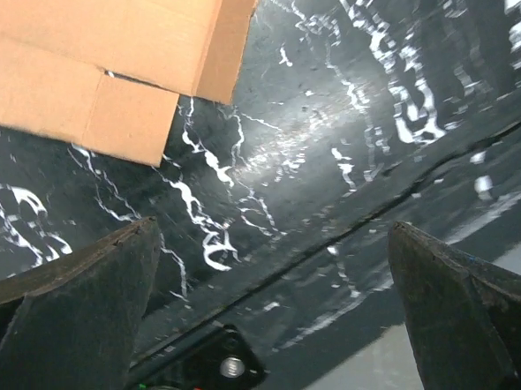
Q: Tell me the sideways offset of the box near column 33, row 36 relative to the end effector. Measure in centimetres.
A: 16.8 to the left
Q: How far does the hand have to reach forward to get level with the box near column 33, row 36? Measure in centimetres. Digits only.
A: 16.4
